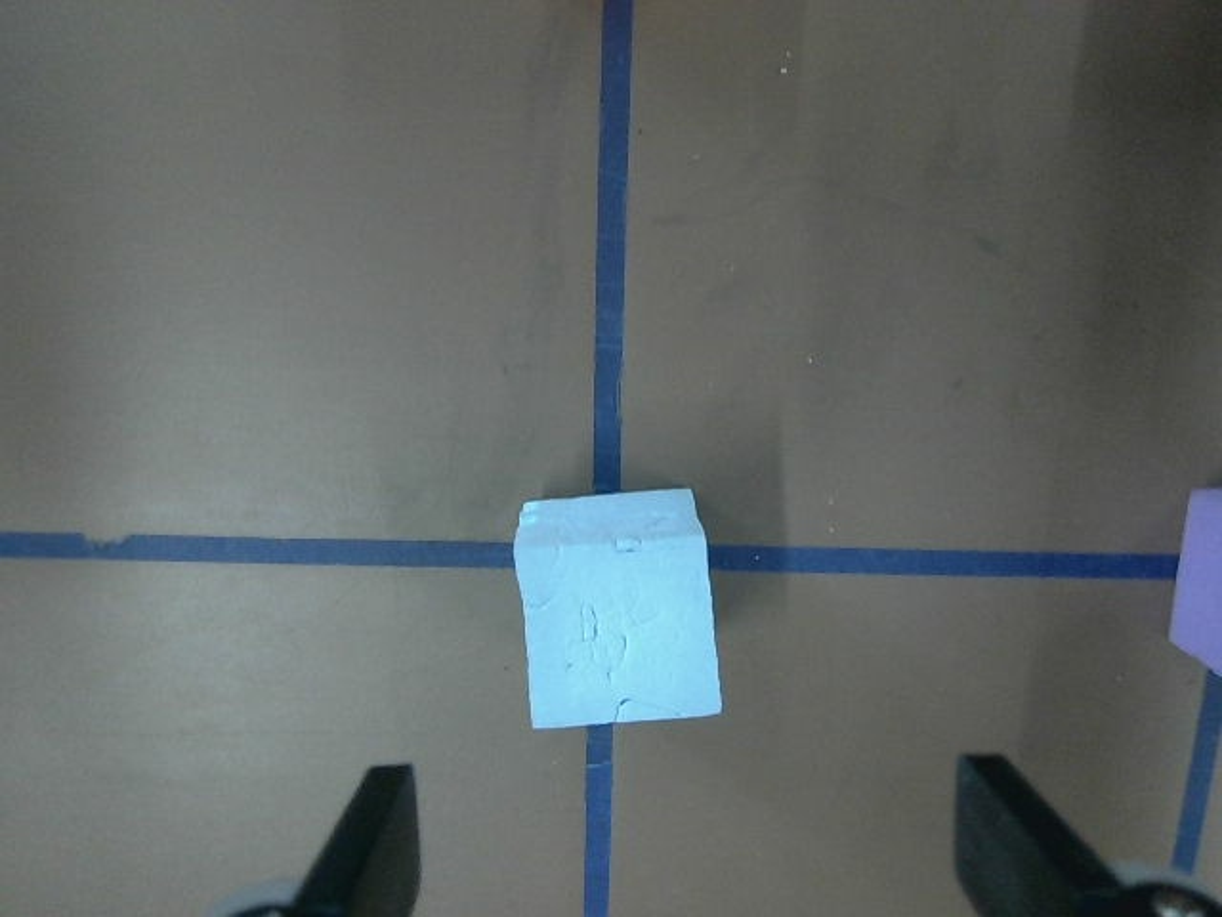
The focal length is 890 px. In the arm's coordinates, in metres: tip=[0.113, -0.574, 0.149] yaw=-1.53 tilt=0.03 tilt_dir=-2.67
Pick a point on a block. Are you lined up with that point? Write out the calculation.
Block: at (613, 568)
Spot straight below the gripper: (650, 602)
Gap right in the image: about -0.011 m
Gap up in the image: about 0.010 m
Image right, in the arm's axes = (cos(yaw), sin(yaw)) = (cos(-1.53), sin(-1.53)) = (0.041, -0.999)
Image up, in the arm's axes = (-sin(yaw), cos(yaw)) = (0.999, 0.041)
Move = gap right * image right + gap up * image up = -0.011 * (0.041, -0.999) + 0.010 * (0.999, 0.041) = (0.010, 0.011) m
Goal = tip + move = (0.113, -0.574) + (0.010, 0.011) = (0.123, -0.563) m
Distance to move = sqrt(0.010^2 + 0.011^2) = 0.015 m
Lined up (within 0.02 m)? 0.015 < 0.02, so yes
